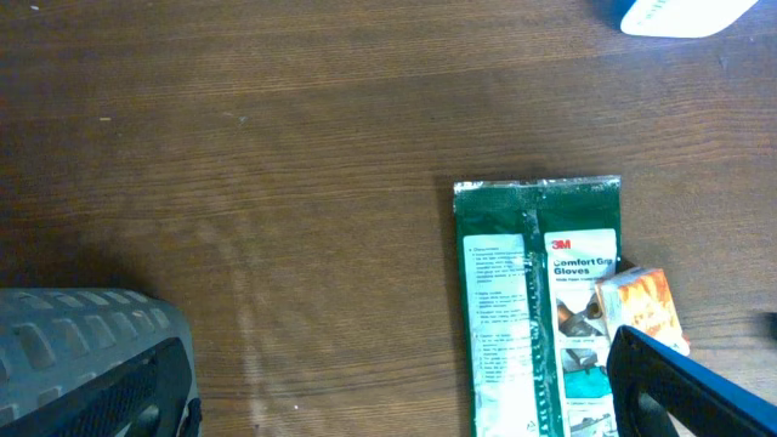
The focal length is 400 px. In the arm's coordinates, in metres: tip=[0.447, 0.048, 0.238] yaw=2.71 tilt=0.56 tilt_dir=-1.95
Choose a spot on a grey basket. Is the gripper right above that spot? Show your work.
Grey basket: at (74, 329)
Going straight down, the gripper lands at: (398, 289)
Offset right in the picture ≈ -0.184 m
Offset up in the picture ≈ -0.017 m
Picture right, in the arm's axes = (cos(yaw), sin(yaw)) = (cos(2.71), sin(2.71)) = (-0.908, 0.418)
Picture up, in the arm's axes = (-sin(yaw), cos(yaw)) = (-0.418, -0.908)
Move = offset right × picture right + offset up × picture up = -0.184 × (-0.908, 0.418) + (-0.017) × (-0.418, -0.908) = (0.174, -0.061) m
New position = tip + move = (0.447, 0.048) + (0.174, -0.061) = (0.621, -0.013) m
Length of the move = √(0.174² + (-0.061)²) = 0.184 m
Lined up (within 0.02 m)? 0.184 ≥ 0.02, so no
